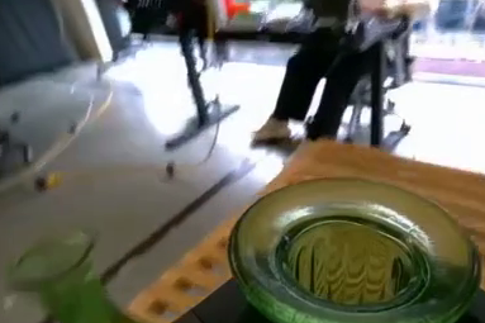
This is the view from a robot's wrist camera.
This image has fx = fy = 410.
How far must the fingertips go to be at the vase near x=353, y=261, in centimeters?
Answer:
Distance is 1.6 centimeters.
